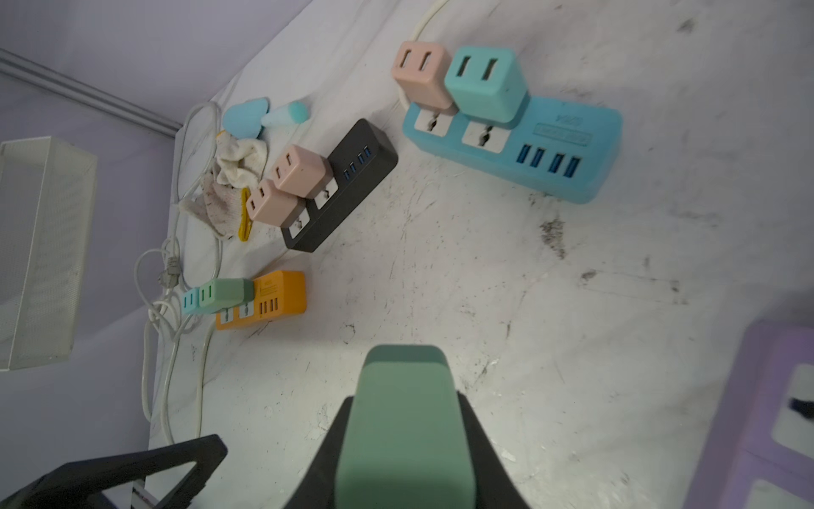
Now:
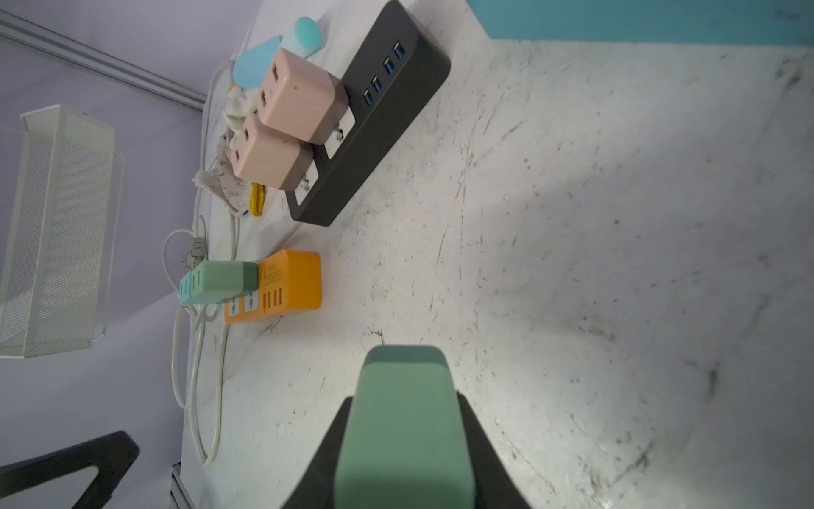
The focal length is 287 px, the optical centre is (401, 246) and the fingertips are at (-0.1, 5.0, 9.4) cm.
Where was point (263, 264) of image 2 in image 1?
[259, 280]
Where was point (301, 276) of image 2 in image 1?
[293, 289]
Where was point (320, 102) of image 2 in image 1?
[316, 176]
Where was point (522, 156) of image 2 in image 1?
[436, 219]
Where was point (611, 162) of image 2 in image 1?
[474, 228]
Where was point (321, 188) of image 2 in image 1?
[312, 227]
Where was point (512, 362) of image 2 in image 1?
[430, 333]
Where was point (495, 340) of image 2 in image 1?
[421, 322]
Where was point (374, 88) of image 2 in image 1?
[351, 169]
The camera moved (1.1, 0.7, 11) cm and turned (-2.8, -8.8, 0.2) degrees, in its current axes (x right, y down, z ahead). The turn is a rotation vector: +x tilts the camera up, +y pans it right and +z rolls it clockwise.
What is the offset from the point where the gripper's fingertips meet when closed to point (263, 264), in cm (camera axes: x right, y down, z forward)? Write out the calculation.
In image 1: (259, 280)
Lens distortion: small
With the camera's turn undone = (259, 280) rotated by (2.8, 8.8, -0.2) degrees = (311, 265)
Disparity in x = 311 − 263 = 48 px
Pixels from centre = 311 − 401 = -90 px
Depth = (focal length × move right − pixels from centre × move ahead) / disparity = (287 × 1.1 − (-90) × 11) / 48 = (315.7 − (-990)) / 48 = 1305.7 / 48 = 27.2 cm
Right of the camera = (x − centre x) × depth / focal length = (263 − 401) × 27.2 / 287 = -13.1 cm
Down from the camera = (y − centre y) × depth / focal length = (264 − 246) × 27.2 / 287 = 1.7 cm
Offset = (right, down, depth) − fingertips = (-13.1, 1.7, 27.2) − (-0.1, 5.0, 9.4) = (-13.0, -3.3, 17.8) cm
Between the fingers? no
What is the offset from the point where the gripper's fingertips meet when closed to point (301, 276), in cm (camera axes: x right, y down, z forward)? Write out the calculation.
In image 1: (293, 289)
Lens distortion: small
With the camera's turn undone = (293, 289) rotated by (2.8, 8.8, -0.2) degrees = (342, 273)
Disparity in x = 342 − 301 = 41 px
Pixels from centre = 342 − 401 = -59 px
Depth = (focal length × move right − pixels from centre × move ahead) / disparity = (287 × 1.1 − (-59) × 11) / 41 = (315.7 − (-649)) / 41 = 964.7 / 41 = 23.5 cm
Right of the camera ≈ -8.2 cm
Down from the camera ≈ 2.3 cm
Offset = (right, down, depth) − fingertips = (-8.2, 2.3, 23.5) − (-0.1, 5.0, 9.4) = (-8.1, -2.7, 14.1) cm
Between the fingers? no
